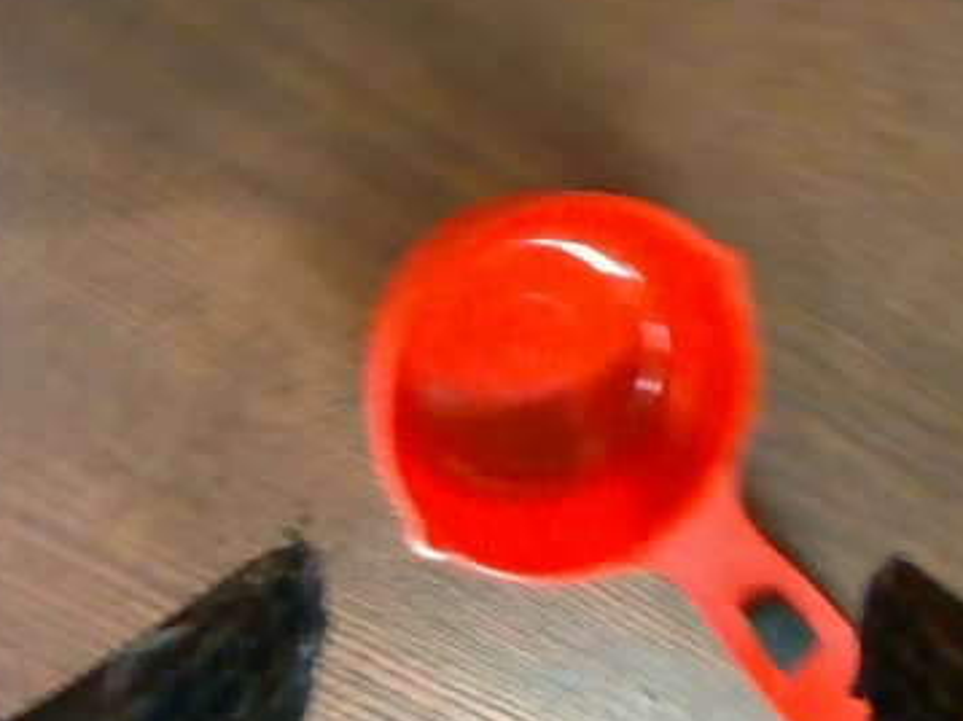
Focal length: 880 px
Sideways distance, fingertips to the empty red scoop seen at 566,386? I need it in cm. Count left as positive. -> 0.6
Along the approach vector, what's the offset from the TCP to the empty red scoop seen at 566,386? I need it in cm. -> 5.9
